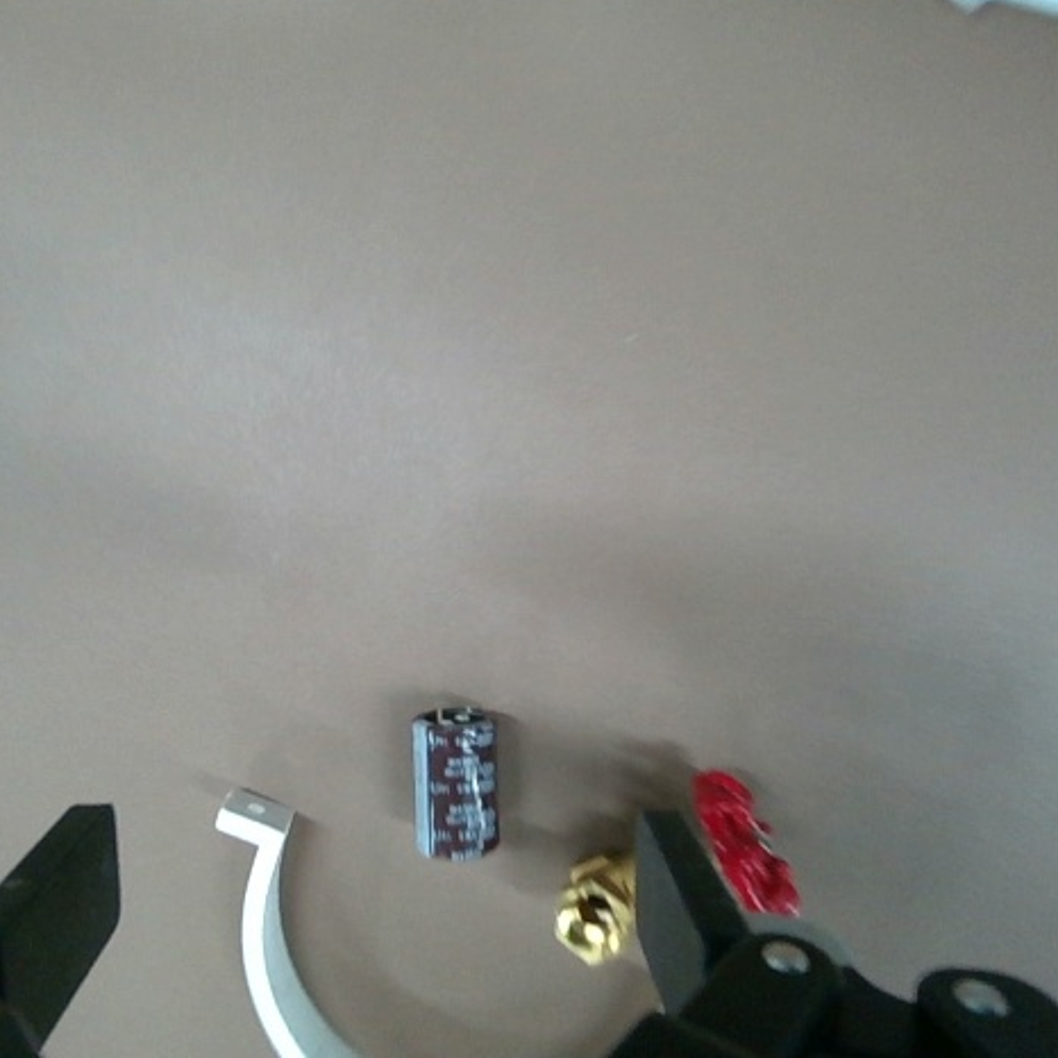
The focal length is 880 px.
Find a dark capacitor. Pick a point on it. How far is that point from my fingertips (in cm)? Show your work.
Where the fingertips would meet: pixel (376, 855), depth ≈ 16.4 cm
Dark capacitor: pixel (459, 779), depth ≈ 30.0 cm
Forward = object depth − fingertip depth = 30.0 − 16.4 = 13.6 cm
Right of the fingertips ≈ 2.0 cm
Down from the fingertips ≈ 2.5 cm
Total distance = √(forward² + right² + down²) = √(13.6² + 2.0² + 2.5²) = 14.0 cm
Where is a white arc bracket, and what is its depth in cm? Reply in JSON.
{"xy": [266, 931], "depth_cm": 32.2}
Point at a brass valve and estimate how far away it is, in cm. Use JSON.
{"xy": [598, 904], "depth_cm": 29.7}
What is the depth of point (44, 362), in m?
0.347
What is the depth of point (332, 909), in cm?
33.6
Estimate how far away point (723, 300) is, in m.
0.308
